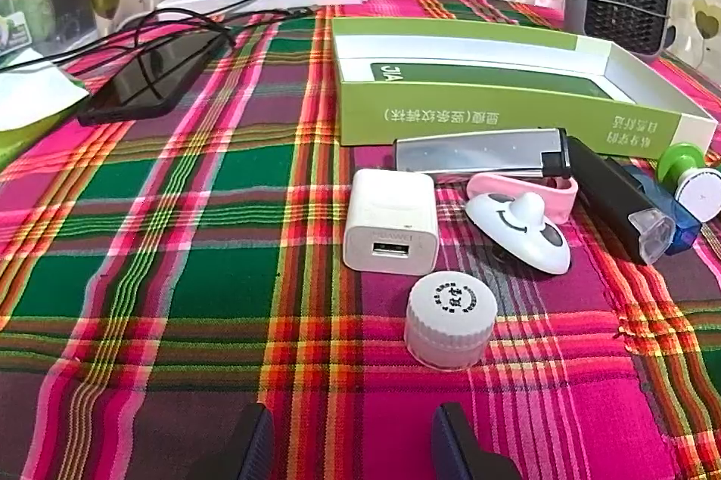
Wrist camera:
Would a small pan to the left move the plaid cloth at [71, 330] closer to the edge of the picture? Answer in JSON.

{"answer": "no"}

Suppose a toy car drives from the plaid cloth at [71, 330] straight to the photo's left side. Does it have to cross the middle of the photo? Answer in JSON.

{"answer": "no"}

